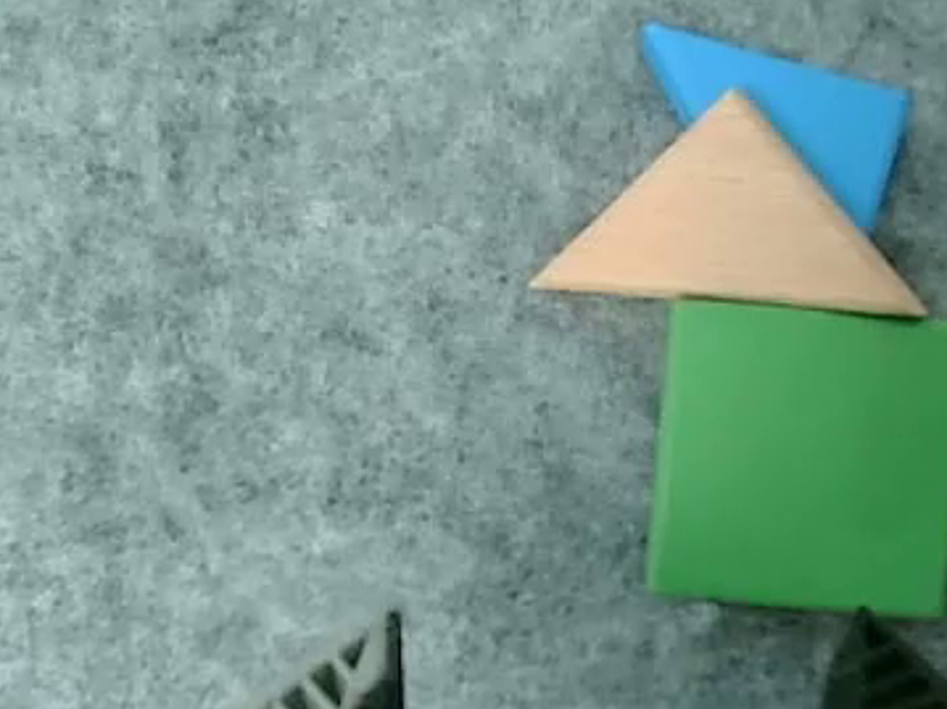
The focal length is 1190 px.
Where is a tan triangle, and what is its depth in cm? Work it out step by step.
Location: (729, 217)
Endpoints: (728, 297), (743, 94)
Span in pixels = √((743 − 728)² + (297 − 94)²) = 204 px
Real span ≈ 2.1 cm
Depth = focal length × real span / span in pixels = 1190 × 2.1 / 204 = 12.2 cm
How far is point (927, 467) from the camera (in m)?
0.13
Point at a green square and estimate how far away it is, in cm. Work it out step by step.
Location: (811, 454)
Endpoints: (797, 607), (824, 311)
Span in pixels = √((824 − 797)² + (607 − 311)²) = 297 px
Real span ≈ 3.2 cm
Depth = focal length × real span / span in pixels = 1190 × 3.2 / 297 = 12.8 cm
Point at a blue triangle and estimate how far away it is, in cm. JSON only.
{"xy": [840, 122], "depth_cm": 13.3}
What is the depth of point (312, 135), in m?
0.15
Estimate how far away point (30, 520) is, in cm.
14.5
